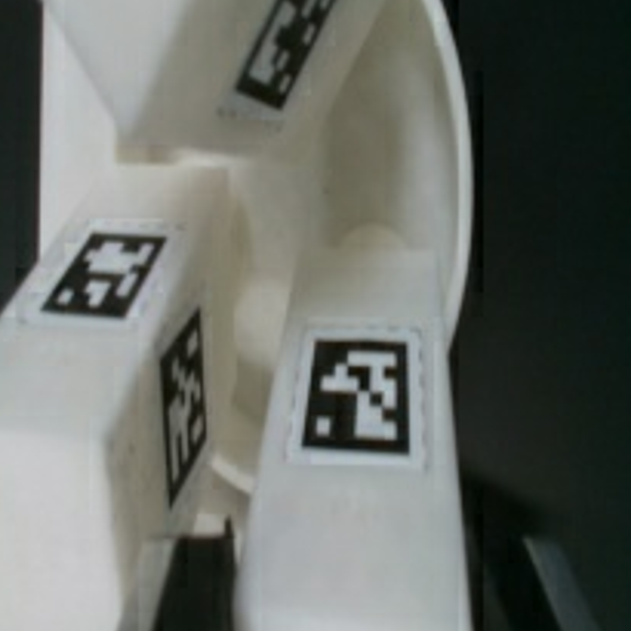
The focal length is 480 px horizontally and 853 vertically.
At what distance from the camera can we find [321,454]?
3.05 inches

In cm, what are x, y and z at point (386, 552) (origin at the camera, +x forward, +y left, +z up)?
(6.7, -1.0, -1.8)

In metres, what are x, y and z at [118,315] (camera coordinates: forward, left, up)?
(0.103, 0.042, 0.000)

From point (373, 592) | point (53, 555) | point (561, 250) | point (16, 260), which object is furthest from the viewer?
point (16, 260)

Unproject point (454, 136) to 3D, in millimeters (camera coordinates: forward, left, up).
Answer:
(125, -36, 26)

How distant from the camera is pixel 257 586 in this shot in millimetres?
66

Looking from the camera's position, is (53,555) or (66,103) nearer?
(53,555)

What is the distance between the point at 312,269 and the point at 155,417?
3.8 centimetres

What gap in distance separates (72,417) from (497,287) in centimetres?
12.2

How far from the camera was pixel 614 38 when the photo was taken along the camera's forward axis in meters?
0.14

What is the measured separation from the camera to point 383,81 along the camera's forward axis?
14.0cm

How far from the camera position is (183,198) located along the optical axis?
13.1cm

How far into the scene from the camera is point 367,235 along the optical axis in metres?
0.15

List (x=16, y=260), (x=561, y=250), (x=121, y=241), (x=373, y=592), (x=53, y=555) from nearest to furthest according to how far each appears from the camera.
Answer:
(x=373, y=592) → (x=53, y=555) → (x=121, y=241) → (x=561, y=250) → (x=16, y=260)

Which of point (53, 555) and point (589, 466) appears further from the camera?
point (589, 466)

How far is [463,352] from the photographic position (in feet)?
0.52

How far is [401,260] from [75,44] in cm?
7.5

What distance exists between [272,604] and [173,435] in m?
0.05

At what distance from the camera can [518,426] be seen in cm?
16.0

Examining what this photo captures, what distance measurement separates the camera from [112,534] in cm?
8.6

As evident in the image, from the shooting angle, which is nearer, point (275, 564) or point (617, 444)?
point (275, 564)

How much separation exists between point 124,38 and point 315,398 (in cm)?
4.3
